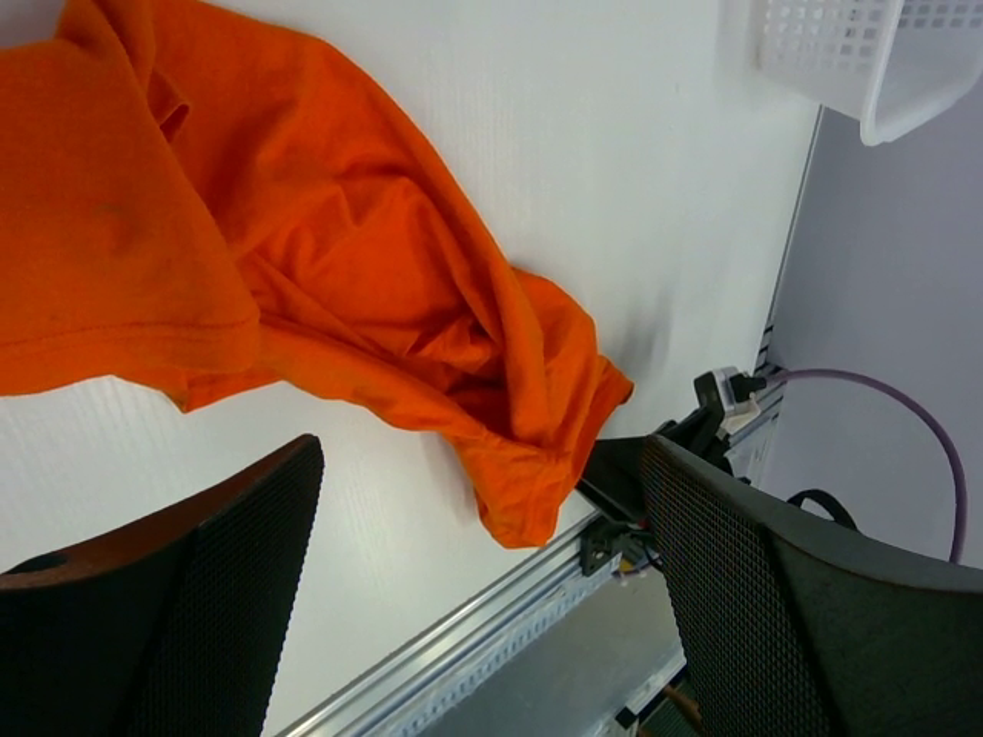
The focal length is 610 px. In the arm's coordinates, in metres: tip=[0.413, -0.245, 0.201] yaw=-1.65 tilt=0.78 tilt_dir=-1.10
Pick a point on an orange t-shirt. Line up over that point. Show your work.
Orange t-shirt: pixel (231, 221)
Where the gripper would land: (231, 269)
Offset right in the image: about 0.000 m
Offset up in the image: about 0.024 m
Image right, in the arm's axes = (cos(yaw), sin(yaw)) = (cos(-1.65), sin(-1.65)) = (-0.079, -0.997)
Image up, in the arm's axes = (-sin(yaw), cos(yaw)) = (0.997, -0.079)
Move = offset right * image right + offset up * image up = 0.000 * (-0.079, -0.997) + 0.024 * (0.997, -0.079) = (0.024, -0.002) m
Goal = tip + move = (0.413, -0.245) + (0.024, -0.002) = (0.437, -0.247) m
Length of the move = sqrt(0.024^2 + (-0.002)^2) = 0.024 m
Lined up before the move (within 0.02 m)? 0.024 >= 0.02, so no
